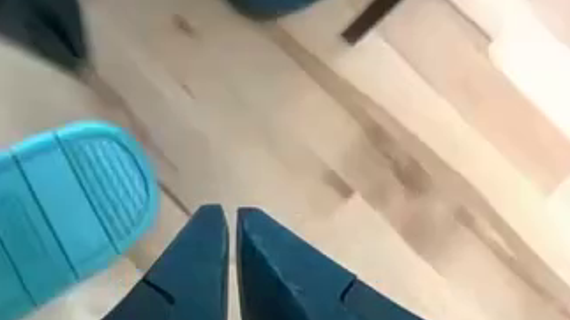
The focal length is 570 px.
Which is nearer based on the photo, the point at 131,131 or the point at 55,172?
the point at 55,172

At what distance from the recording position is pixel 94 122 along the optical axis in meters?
0.35

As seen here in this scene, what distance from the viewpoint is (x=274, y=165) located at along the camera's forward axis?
14.57 inches

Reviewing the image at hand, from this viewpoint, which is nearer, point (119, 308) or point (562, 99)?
point (119, 308)

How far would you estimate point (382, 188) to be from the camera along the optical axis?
0.39 meters

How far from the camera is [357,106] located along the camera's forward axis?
0.39m

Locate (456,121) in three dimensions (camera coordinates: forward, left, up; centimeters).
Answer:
(40.3, -11.1, 2.6)

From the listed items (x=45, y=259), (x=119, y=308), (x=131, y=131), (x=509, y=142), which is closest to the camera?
(x=119, y=308)

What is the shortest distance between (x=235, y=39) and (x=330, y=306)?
1.049 feet

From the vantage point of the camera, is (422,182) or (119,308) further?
(422,182)

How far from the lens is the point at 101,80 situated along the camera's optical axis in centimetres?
35.0

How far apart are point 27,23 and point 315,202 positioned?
8.97 inches

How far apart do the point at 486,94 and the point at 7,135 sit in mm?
315

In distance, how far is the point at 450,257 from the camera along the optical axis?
39.2 centimetres

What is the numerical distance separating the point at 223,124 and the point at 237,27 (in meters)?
0.07

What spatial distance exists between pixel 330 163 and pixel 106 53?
16.0 centimetres

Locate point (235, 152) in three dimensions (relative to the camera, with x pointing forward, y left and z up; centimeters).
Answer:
(36.5, 3.2, 0.5)

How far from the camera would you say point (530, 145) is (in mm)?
414

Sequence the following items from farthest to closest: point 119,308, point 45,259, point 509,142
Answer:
1. point 509,142
2. point 45,259
3. point 119,308

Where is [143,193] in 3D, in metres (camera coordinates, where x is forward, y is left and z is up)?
(0.327, 0.083, -0.019)

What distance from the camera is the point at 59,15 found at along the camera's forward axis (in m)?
0.19

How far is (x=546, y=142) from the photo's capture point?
417 millimetres
